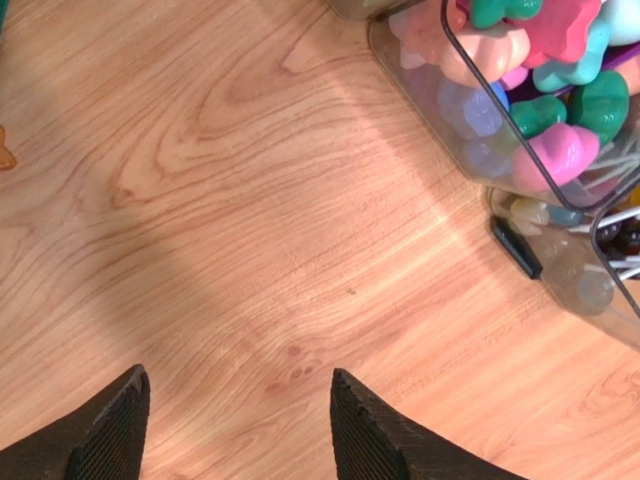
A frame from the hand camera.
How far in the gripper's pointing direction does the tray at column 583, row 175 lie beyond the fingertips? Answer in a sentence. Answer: Depth-wise, along the approach, the tray at column 583, row 175 lies in front of the fingers by 8.1cm.
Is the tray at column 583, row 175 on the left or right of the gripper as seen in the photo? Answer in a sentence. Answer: The lateral correction needed for the tray at column 583, row 175 is to the right.
